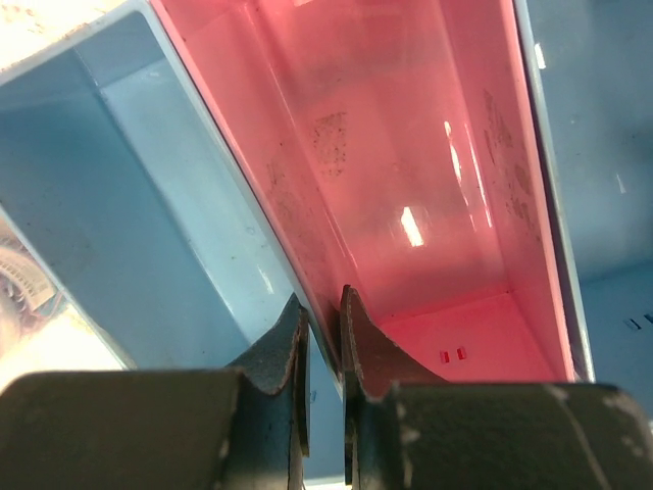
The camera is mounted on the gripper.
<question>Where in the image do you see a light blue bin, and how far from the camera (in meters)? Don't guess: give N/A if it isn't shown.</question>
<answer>column 134, row 203, 0.178 meters</answer>
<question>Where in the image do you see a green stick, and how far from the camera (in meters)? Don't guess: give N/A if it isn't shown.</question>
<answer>N/A</answer>
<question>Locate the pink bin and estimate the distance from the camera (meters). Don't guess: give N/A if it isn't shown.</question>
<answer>column 408, row 152, 0.177 meters</answer>
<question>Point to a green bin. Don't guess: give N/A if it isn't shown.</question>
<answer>N/A</answer>
